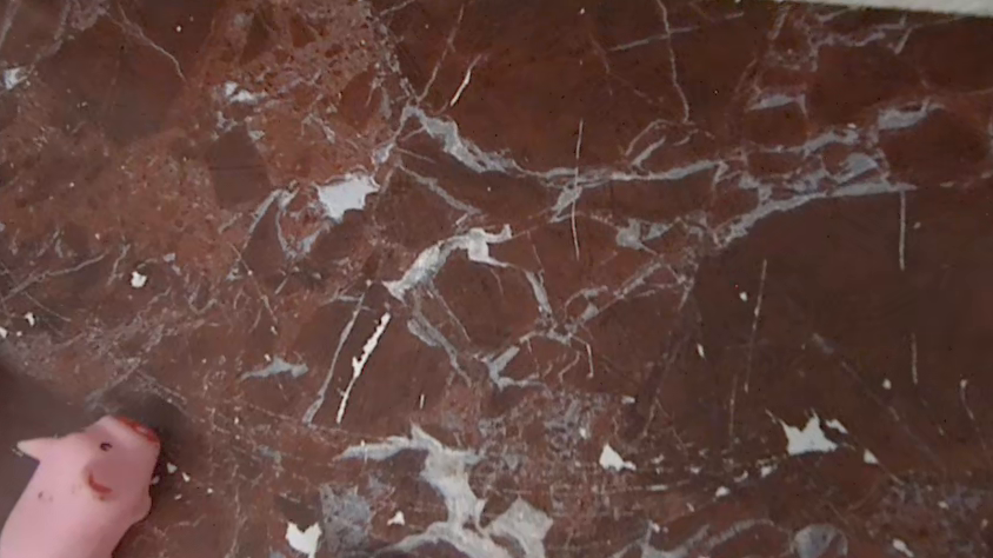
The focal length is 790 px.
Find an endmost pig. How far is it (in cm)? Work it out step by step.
Position in the image: (82, 503)
Edges: (18, 502), (132, 524)
Size in pixels = √((132 − 18)² + (524 − 502)²) = 116 px
Real size ≈ 3.1 cm
Distance from the camera = focal length × real size / size in pixels = 790 × 3.1 / 116 = 21.1 cm
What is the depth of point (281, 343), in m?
0.251
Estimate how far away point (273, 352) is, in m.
0.250
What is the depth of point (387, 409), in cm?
23.3
